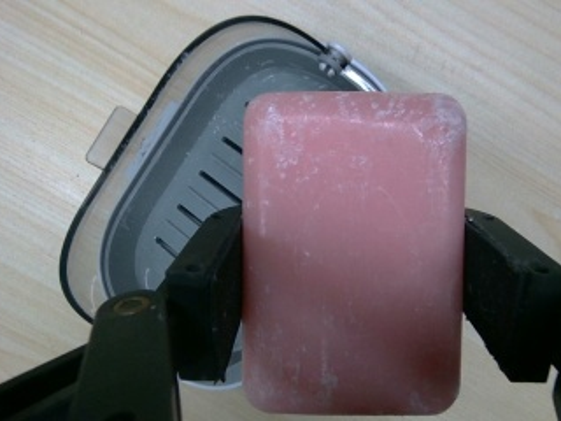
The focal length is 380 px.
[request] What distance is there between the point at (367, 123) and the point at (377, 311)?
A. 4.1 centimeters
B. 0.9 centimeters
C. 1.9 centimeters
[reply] A. 4.1 centimeters
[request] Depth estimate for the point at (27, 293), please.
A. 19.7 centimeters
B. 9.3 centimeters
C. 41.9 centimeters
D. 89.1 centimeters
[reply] A. 19.7 centimeters
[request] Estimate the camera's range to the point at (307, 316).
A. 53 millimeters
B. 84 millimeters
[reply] B. 84 millimeters
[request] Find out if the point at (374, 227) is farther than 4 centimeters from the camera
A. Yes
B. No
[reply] A. Yes
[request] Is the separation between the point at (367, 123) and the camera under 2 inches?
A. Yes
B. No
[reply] B. No
